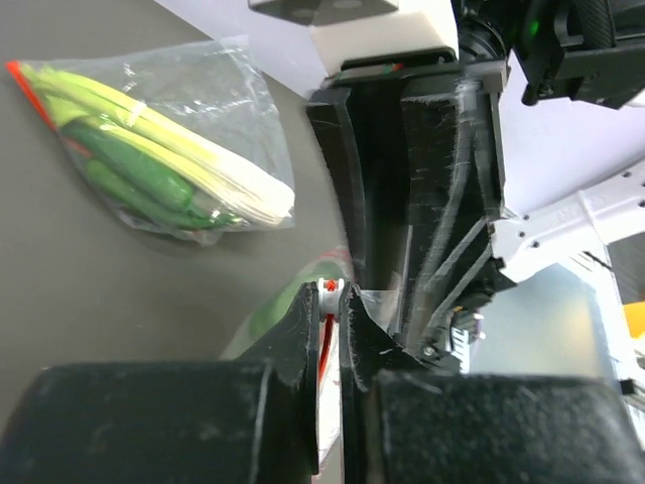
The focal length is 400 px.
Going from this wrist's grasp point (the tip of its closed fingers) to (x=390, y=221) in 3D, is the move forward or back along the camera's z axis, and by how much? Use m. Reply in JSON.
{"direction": "forward", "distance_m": 0.047}

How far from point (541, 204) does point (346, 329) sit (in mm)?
832

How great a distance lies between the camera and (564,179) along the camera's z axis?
0.75 metres

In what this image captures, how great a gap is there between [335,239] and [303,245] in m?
0.06

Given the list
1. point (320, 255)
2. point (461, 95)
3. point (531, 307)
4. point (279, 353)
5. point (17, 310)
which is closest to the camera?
point (279, 353)

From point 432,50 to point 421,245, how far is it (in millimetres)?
76

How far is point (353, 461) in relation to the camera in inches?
2.41

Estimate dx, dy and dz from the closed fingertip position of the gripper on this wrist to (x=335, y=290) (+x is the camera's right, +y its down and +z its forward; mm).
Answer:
(2, -3, -14)

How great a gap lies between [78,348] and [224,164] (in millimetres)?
221

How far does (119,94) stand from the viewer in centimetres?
39.7

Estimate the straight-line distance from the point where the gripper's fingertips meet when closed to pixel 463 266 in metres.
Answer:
0.08

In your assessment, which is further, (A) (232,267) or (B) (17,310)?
(A) (232,267)

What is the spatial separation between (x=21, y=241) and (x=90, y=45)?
0.935ft

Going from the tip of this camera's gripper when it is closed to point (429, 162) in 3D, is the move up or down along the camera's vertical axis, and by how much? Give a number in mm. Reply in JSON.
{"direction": "up", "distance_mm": 50}

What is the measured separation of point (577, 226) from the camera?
0.41 metres

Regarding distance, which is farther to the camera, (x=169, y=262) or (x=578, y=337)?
(x=578, y=337)

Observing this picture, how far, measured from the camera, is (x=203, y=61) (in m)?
0.41

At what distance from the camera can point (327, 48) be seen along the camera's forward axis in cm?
16.3

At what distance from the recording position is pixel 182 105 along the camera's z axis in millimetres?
417

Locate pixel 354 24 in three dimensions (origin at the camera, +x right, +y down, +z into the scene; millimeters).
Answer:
(10, -84, 150)

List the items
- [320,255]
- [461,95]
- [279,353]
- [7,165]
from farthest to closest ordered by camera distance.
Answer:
1. [320,255]
2. [7,165]
3. [461,95]
4. [279,353]

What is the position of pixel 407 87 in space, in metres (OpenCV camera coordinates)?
(0.030, -0.058, 0.146)

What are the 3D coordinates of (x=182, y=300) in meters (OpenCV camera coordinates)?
(-0.151, 0.061, 0.410)

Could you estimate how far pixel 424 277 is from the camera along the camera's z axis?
6.61 inches

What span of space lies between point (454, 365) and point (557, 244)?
0.734 feet

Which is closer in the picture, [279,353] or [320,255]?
[279,353]

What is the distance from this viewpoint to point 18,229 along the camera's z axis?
36.2cm
